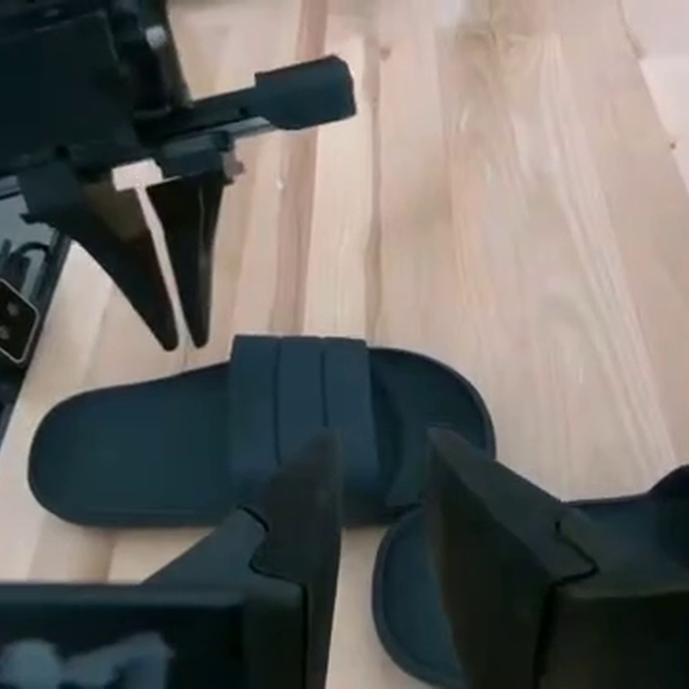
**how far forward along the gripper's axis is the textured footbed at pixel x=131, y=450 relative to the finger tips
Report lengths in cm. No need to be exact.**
19

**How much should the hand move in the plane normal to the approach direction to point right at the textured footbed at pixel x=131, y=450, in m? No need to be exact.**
0.11 to the left, then 0.11 down

